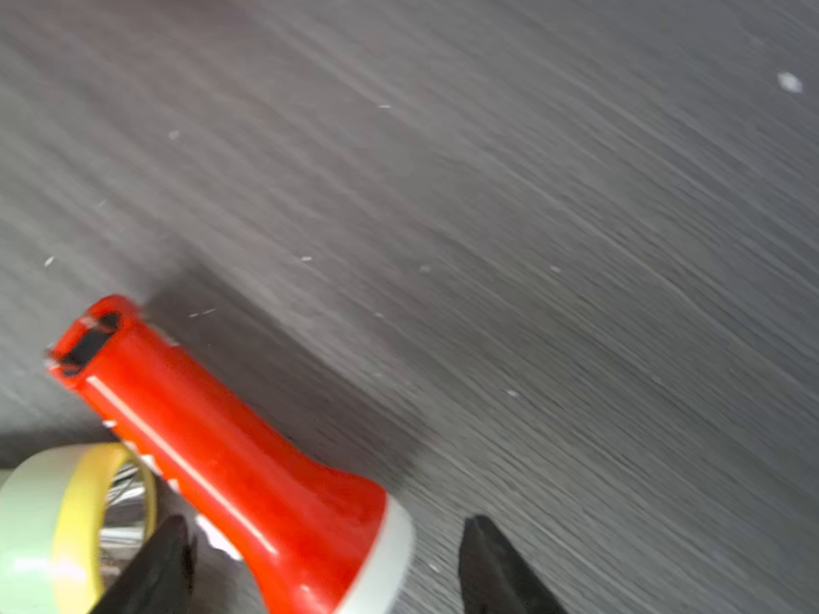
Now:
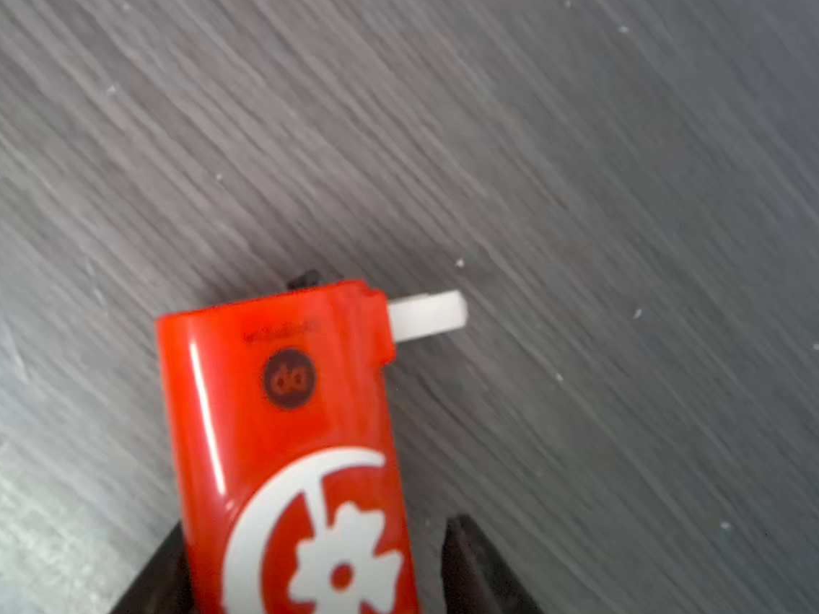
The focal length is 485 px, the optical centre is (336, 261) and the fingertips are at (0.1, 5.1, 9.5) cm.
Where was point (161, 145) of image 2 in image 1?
[131, 226]
